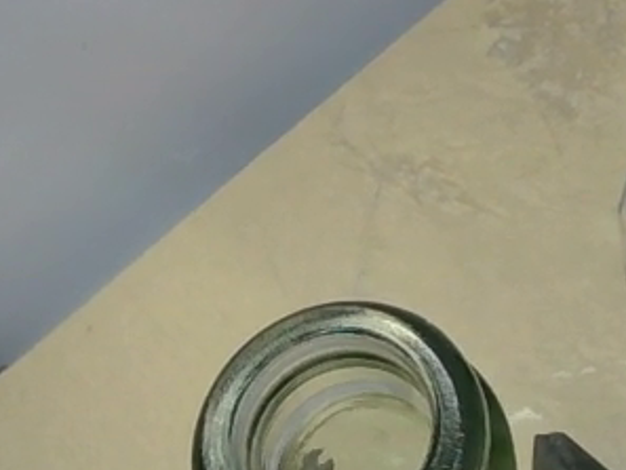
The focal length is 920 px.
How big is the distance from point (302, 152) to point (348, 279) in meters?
0.09

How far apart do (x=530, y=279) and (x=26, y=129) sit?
26.1 cm

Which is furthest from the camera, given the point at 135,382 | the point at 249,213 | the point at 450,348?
the point at 249,213

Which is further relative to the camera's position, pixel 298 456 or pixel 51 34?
pixel 51 34

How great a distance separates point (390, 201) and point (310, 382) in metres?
0.38

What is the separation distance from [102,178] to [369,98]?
154 millimetres

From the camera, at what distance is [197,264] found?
497mm

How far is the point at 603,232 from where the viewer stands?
16.66 inches

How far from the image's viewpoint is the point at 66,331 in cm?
50.2

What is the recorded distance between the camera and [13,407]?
0.49 meters

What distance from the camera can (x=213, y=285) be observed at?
0.48 m

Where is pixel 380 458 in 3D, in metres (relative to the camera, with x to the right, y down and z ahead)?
(0.008, 0.025, 0.101)

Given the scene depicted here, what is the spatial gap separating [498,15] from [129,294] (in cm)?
25.8

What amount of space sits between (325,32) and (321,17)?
0.43 inches

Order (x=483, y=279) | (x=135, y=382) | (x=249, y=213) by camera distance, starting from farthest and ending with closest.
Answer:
(x=249, y=213)
(x=135, y=382)
(x=483, y=279)

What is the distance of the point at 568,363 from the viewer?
396 mm

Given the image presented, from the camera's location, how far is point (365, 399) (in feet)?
0.33

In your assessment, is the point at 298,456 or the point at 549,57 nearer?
the point at 298,456

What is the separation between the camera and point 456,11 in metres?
0.53

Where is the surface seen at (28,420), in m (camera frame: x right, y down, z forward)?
(-0.140, 0.093, 0.481)

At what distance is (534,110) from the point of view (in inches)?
18.70

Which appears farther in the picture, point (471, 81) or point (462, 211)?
point (471, 81)

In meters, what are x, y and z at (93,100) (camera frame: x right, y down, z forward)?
(-0.111, -0.070, 0.490)
